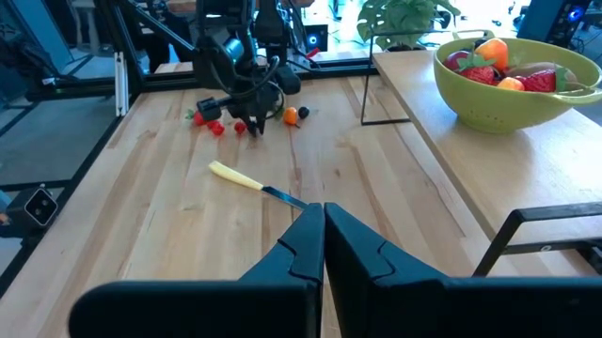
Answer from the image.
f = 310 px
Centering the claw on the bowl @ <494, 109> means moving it 0.18 m to the right and 0.01 m up.
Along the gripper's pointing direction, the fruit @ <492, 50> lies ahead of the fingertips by 0.25 m.
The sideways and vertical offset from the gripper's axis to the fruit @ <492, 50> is 0.19 m to the right and 0.06 m up.
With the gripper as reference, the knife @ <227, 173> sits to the left.
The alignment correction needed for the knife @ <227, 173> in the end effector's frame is 0.13 m to the left and 0.13 m down.
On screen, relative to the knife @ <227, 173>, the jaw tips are lower.
